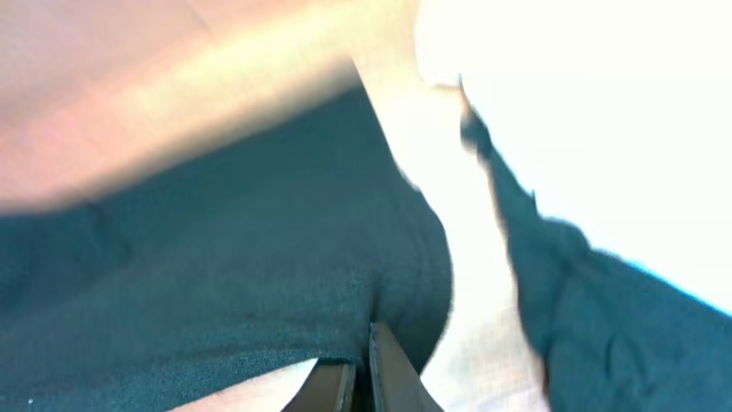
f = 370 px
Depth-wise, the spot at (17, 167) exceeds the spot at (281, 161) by 3 in.
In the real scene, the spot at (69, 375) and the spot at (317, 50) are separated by 19 in, point to point.
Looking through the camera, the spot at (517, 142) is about 16 in away.
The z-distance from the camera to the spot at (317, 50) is 20 in.
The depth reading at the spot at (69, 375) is 16 in.
